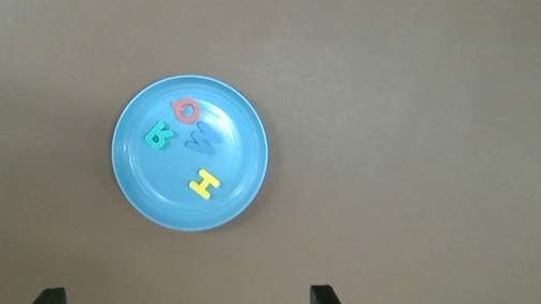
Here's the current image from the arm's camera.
how far is the blue plate at (x=189, y=140) off the gripper centerline, left or right (metres)? No need to be exact.
Left by 0.02 metres
how far ahead along the gripper direction is the blue plate at (x=189, y=140)
In metres, please. No need to be exact.
0.37 metres
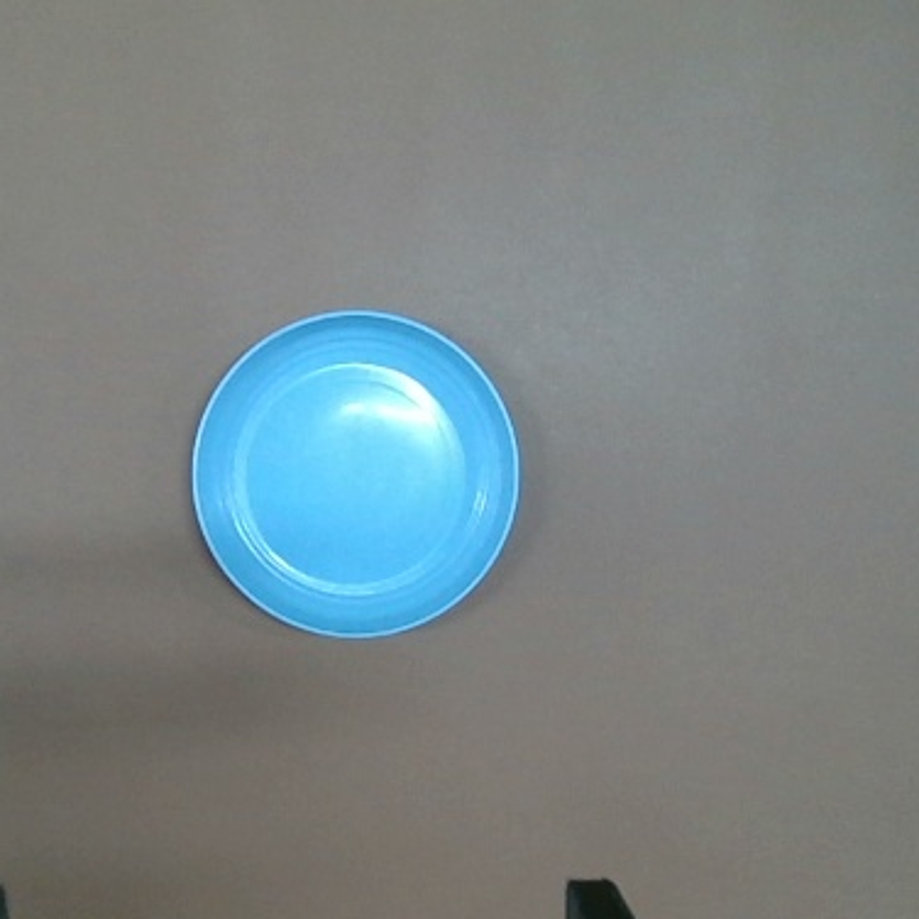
how far ahead along the gripper direction is the blue plate at (x=355, y=443)
In metres, please. No need to be exact.
0.43 metres
